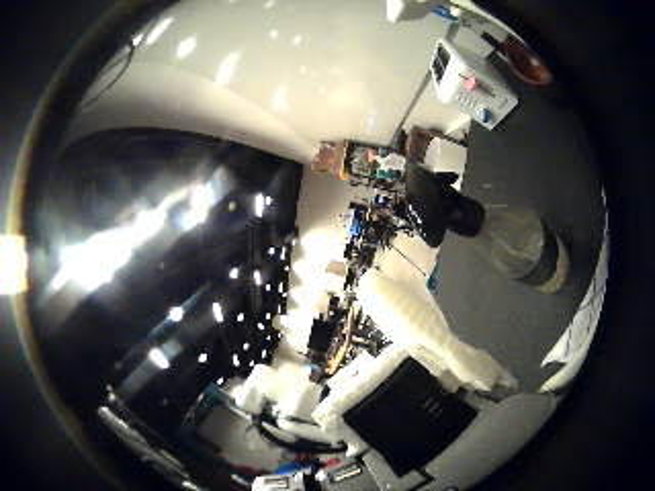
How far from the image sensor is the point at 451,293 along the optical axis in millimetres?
372

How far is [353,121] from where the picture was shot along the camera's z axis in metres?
1.246

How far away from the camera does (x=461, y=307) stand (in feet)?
1.002

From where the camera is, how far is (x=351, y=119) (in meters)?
1.216
